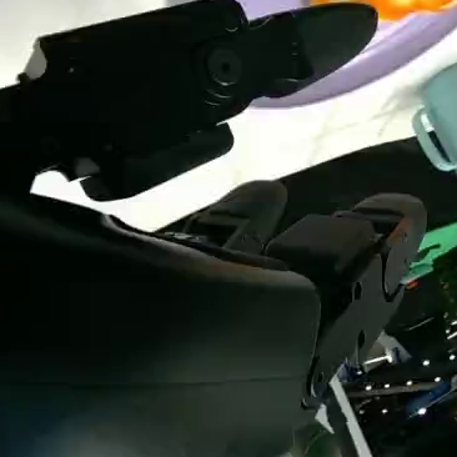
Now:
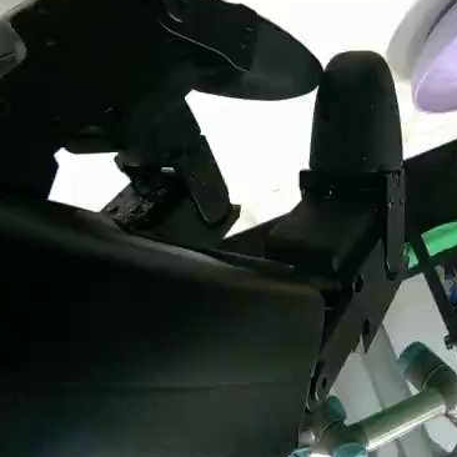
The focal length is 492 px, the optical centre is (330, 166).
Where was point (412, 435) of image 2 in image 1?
out of view
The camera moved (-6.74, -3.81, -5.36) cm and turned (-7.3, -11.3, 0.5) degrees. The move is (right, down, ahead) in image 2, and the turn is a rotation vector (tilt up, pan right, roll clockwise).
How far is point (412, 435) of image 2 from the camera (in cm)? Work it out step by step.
In image 1: out of view, so can't triangulate
Depth ~ 154.2 cm
